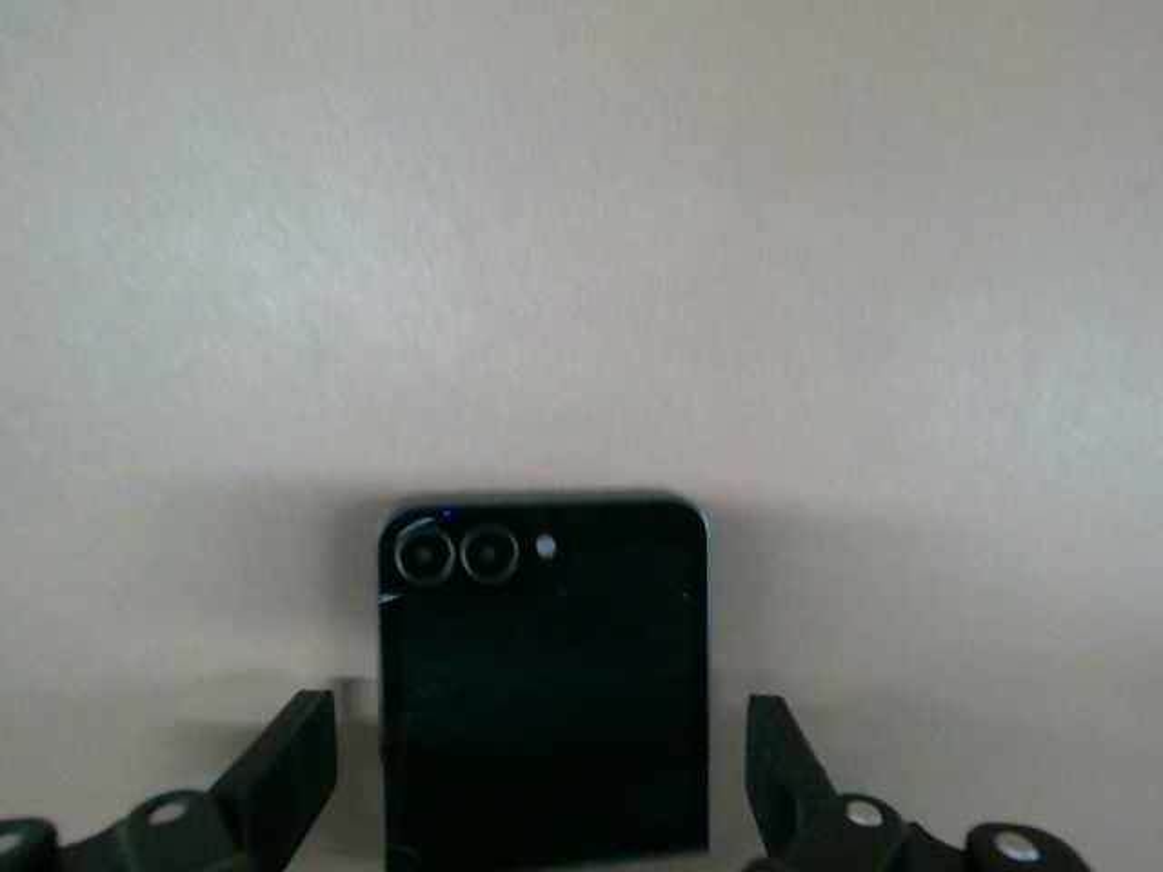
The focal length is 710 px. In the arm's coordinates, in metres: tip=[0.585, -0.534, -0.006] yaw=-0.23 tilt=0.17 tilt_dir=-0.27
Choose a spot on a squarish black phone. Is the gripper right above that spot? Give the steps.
Squarish black phone: at (544, 693)
Where the gripper would land: (542, 710)
Error right in the image ≈ -0.001 m
Error up in the image ≈ 0.012 m
Image right, in the arm's axes = (cos(yaw), sin(yaw)) = (cos(-0.23), sin(-0.23)) = (0.974, -0.228)
Image up, in the arm's axes = (-sin(yaw), cos(yaw)) = (0.228, 0.974)
Move = error right × image right + error up × image up = -0.001 × (0.974, -0.228) + 0.012 × (0.228, 0.974) = (0.002, 0.012) m
Goal = tip + move = (0.585, -0.534) + (0.002, 0.012) = (0.587, -0.522) m
Distance to move = √(0.002² + 0.012²) = 0.012 m
Lined up (within 0.02 m)? 0.012 < 0.02, so yes
